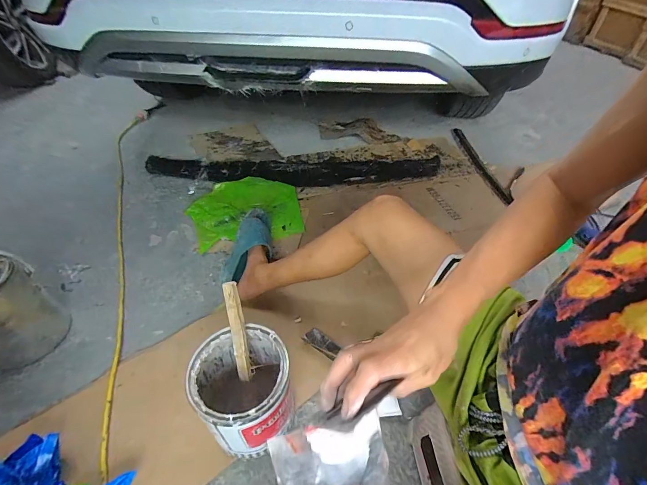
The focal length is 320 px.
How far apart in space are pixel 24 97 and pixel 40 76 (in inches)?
7.82

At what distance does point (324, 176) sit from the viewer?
4.273 feet

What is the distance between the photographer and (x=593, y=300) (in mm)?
250

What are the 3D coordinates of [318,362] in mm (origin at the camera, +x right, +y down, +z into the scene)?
(-11, 278, 732)

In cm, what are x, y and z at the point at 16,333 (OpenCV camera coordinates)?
(-67.8, 20.1, 71.5)

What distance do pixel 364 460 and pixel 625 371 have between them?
0.212 meters

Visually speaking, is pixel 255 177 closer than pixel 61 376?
No

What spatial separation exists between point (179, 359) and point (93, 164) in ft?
3.345

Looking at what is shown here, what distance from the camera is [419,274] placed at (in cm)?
53.1

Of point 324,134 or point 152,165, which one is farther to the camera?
point 324,134

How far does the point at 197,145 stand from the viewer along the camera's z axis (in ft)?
4.833

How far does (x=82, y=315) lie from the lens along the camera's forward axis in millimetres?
829

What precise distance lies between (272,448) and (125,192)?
122.0 cm

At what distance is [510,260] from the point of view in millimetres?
347

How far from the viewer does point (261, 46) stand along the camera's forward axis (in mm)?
813

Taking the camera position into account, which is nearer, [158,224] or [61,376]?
[61,376]

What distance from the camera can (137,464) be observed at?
0.605m

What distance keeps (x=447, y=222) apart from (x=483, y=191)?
0.882ft

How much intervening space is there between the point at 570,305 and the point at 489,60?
0.826 m

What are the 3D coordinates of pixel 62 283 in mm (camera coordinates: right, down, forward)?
(-749, 116, 924)

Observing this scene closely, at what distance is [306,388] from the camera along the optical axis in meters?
0.694

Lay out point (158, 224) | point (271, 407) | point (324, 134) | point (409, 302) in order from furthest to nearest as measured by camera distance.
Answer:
point (324, 134), point (158, 224), point (409, 302), point (271, 407)

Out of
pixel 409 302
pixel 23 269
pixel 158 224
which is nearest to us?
pixel 409 302
